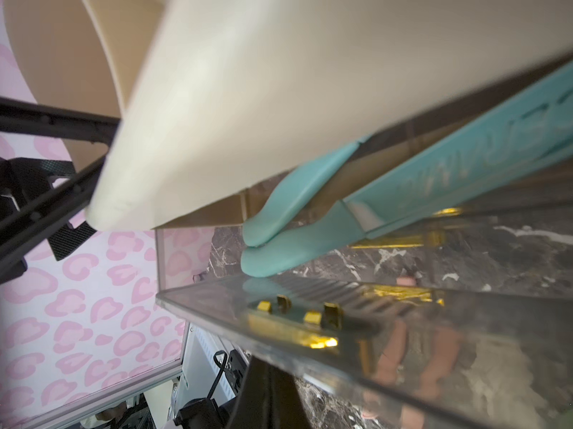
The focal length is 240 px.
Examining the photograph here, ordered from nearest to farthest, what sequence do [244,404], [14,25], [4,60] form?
[244,404], [14,25], [4,60]

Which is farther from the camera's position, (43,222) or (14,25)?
(14,25)

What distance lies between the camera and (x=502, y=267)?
208mm

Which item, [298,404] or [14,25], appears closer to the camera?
[298,404]

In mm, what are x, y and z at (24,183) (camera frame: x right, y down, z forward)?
(-158, -17, 132)

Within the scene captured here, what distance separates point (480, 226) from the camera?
217mm

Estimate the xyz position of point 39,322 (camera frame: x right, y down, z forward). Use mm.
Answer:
(-483, 197, 427)

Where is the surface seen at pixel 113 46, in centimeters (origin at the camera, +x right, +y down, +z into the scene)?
(-4.4, -4.0, 5.7)

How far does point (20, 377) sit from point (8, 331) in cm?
11.9

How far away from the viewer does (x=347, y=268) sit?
0.999 ft

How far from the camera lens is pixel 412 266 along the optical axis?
0.833ft

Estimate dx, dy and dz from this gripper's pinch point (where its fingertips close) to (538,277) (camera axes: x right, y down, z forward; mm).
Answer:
(193, -8, 100)

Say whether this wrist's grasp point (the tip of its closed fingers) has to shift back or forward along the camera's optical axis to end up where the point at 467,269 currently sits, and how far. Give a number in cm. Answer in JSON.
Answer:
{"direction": "forward", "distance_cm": 12.9}

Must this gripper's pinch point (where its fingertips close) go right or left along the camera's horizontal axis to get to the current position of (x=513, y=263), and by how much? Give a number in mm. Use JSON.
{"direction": "right", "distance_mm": 183}

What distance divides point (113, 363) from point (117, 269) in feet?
0.854

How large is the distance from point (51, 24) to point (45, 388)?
0.711m

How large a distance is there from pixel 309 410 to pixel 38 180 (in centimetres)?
40.4

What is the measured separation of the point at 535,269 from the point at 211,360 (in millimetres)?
590

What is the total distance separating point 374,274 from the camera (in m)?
0.281

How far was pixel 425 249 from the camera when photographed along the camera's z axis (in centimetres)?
24.5

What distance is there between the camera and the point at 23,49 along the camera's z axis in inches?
3.93

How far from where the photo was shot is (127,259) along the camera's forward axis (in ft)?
1.621

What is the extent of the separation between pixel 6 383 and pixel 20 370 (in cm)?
3.0

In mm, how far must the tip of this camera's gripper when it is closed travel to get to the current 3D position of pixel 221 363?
500

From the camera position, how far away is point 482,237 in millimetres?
216

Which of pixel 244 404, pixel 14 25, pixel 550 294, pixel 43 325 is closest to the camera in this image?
pixel 244 404

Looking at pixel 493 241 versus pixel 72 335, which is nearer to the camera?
pixel 493 241
